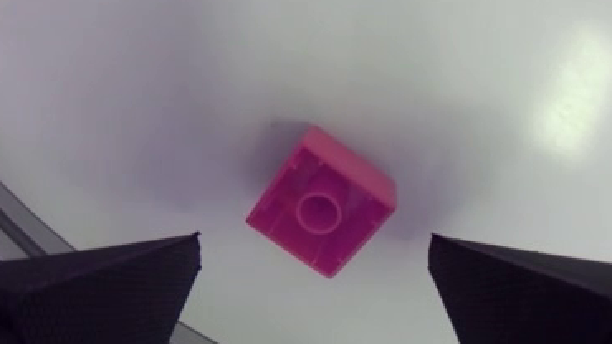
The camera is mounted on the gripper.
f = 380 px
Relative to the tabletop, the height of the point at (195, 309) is 0.0 cm.
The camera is 11.6 cm above the tabletop.
